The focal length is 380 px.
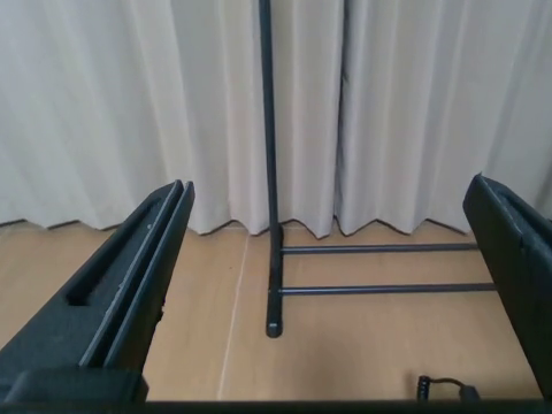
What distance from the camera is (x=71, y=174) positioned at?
1.134m

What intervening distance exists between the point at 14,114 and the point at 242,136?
612 mm

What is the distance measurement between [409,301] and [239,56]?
0.767 meters

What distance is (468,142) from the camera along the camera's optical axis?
1011 millimetres

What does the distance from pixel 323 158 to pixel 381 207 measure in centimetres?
28.1

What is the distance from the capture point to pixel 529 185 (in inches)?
43.14

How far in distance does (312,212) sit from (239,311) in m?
0.372

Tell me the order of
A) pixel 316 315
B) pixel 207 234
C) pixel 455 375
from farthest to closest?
pixel 207 234, pixel 316 315, pixel 455 375

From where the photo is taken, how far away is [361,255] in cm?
113.5

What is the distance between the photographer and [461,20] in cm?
85.9

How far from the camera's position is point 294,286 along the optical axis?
1059mm

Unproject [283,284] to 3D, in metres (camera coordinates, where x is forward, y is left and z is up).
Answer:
(1.069, -0.024, -0.220)

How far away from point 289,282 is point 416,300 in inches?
13.94

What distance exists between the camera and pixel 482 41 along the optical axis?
2.866 feet

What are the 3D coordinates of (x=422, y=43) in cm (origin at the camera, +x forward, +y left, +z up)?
(86.9, -35.0, 39.2)

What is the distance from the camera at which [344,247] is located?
1.149 meters

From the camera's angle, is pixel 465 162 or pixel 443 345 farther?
pixel 465 162

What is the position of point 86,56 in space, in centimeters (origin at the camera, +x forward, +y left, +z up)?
(91.0, 44.3, 35.4)

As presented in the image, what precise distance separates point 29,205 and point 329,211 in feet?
3.117

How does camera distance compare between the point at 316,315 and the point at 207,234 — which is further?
the point at 207,234

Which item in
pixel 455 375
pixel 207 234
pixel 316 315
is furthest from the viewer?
pixel 207 234

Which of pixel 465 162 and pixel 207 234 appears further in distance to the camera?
pixel 207 234

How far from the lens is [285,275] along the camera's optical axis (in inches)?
43.10
